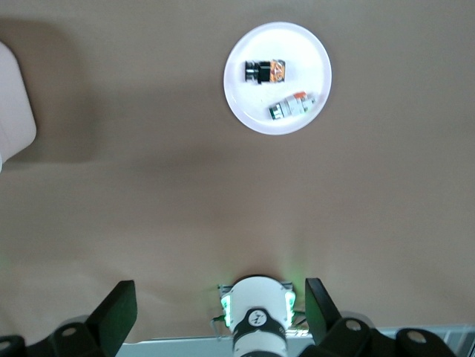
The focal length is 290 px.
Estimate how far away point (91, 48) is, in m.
0.490
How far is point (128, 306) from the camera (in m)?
0.140
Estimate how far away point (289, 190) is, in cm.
60.7
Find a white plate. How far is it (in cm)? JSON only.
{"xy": [284, 41], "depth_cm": 47.5}
